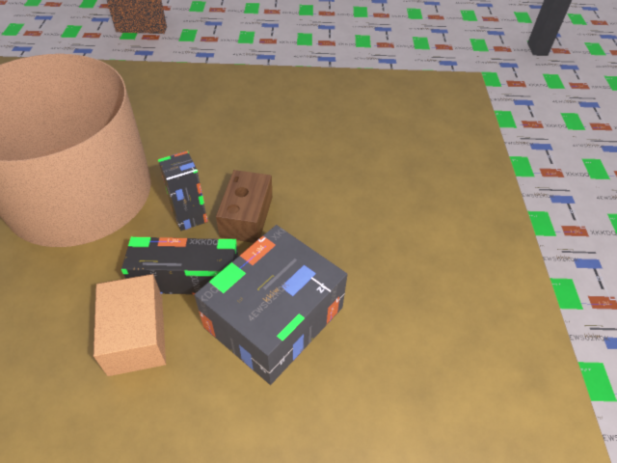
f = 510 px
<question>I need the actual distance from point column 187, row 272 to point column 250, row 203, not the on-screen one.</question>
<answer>around 6.1in</answer>
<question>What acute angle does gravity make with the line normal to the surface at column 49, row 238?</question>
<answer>around 88 deg</answer>
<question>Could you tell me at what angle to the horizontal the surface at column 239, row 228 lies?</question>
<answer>around 90 deg</answer>
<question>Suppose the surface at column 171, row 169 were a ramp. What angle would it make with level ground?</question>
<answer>around 0 deg</answer>
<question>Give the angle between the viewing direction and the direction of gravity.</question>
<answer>around 39 deg</answer>
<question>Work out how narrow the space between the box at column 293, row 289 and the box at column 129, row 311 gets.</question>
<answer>around 2.1in</answer>
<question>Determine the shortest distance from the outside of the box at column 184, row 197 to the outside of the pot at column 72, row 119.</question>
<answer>around 2.0in</answer>
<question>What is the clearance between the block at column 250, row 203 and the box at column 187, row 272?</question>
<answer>around 1.7in</answer>
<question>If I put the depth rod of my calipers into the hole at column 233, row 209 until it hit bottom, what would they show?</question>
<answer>around 0.2in</answer>
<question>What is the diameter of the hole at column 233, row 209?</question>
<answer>around 0.8in</answer>
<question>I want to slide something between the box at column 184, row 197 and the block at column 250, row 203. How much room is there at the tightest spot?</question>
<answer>around 1.1in</answer>
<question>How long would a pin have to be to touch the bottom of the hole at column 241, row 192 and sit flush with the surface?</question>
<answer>around 0.7in</answer>
